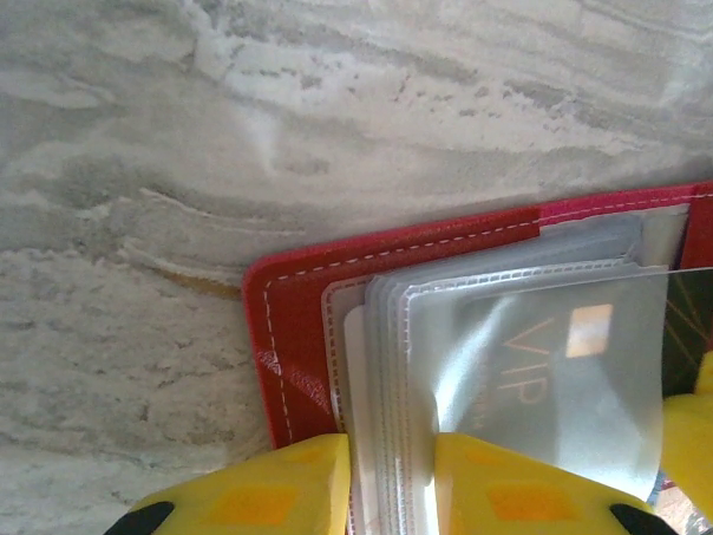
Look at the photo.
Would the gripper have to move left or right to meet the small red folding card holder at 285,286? Left.
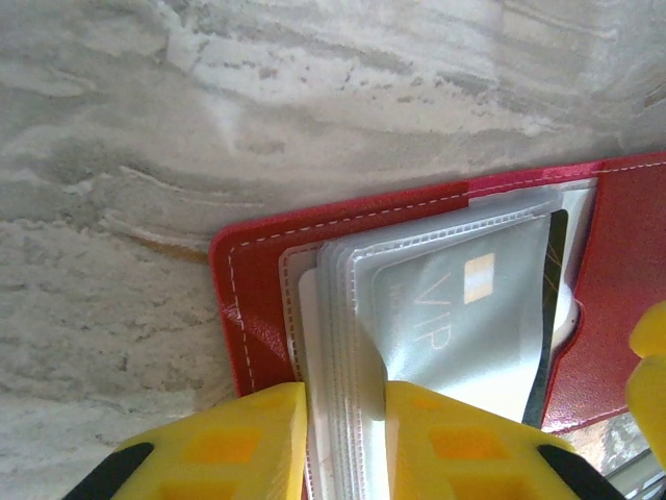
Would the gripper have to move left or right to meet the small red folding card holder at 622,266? Right.
